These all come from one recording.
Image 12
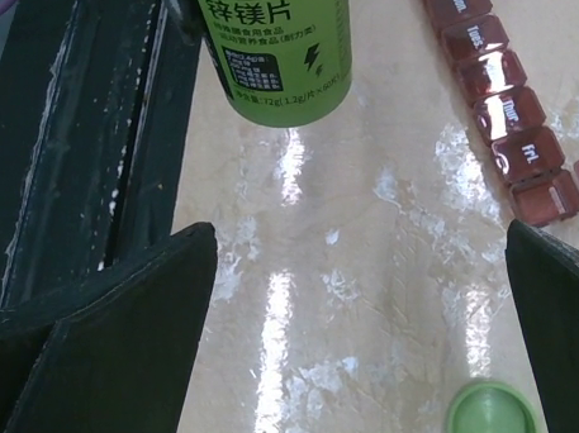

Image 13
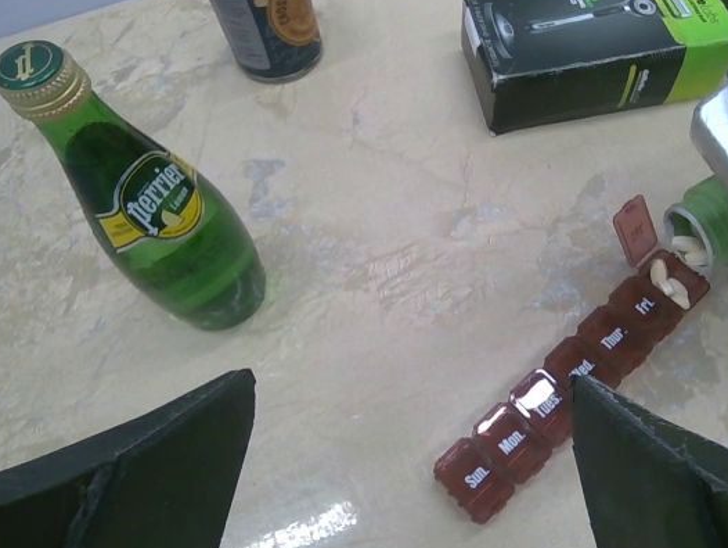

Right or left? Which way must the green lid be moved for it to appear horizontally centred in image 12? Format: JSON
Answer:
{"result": "left"}
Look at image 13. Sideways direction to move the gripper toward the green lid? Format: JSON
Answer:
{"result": "left"}
